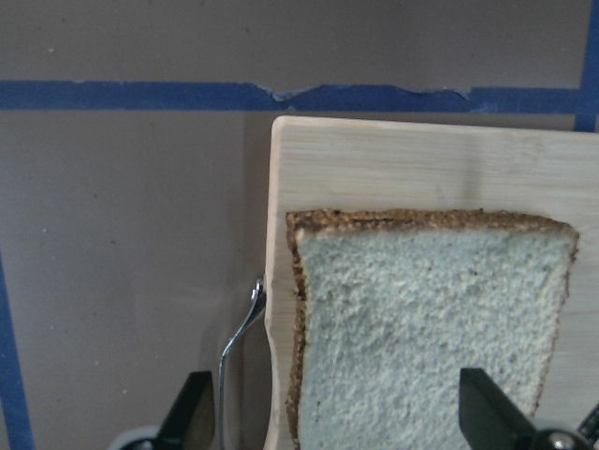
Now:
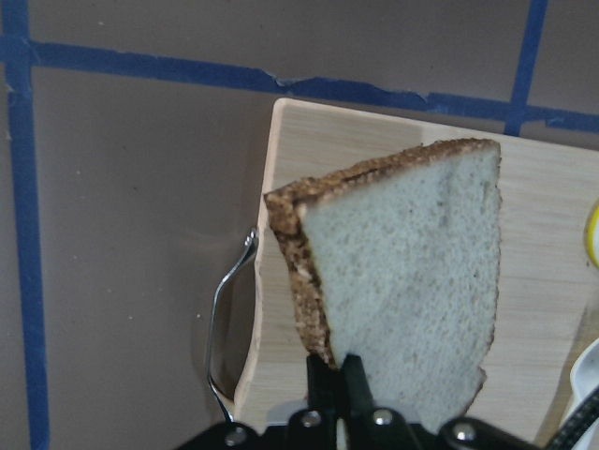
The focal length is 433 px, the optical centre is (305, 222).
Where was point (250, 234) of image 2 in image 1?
[256, 287]
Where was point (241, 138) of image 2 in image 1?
[236, 170]
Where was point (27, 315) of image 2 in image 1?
[8, 396]
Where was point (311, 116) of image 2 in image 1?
[318, 136]
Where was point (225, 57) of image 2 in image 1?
[205, 73]
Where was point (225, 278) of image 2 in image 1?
[231, 340]
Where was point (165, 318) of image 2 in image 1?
[166, 390]
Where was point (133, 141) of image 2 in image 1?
[104, 186]
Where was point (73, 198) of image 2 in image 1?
[43, 259]
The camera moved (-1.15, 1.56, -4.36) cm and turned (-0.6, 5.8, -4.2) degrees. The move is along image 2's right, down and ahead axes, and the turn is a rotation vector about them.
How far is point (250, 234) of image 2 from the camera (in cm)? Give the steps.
In image 1: (256, 287)
Lens distortion: small
Without the rotation = (256, 287) rotated by (0.6, -5.8, 4.2) degrees = (207, 278)
Parallax in y = 278 - 234 = 44 px
Pixels from centre = 278 - 222 = 56 px
Depth = (focal length * move down - pixels from centre * move ahead) / parallax = (433 * 1.56 - 56 * (-4.36)) / 44 = (675.48 - (-244.16)) / 44 = 919.64 / 44 = 20.9 cm
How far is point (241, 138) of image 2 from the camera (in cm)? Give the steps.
In image 1: (236, 170)
Lens distortion: small
Without the rotation = (236, 170) rotated by (0.6, -5.8, 4.2) degrees = (194, 158)
Parallax in x = 194 - 241 = -47 px
Pixels from centre = 194 - 305 = -111 px
Depth = (focal length * move right - pixels from centre * move ahead) / parallax = (433 * (-1.15) - (-111) * (-4.36)) / (-47) = (-497.95 - 483.96) / (-47) = -981.91 / (-47) = 20.9 cm
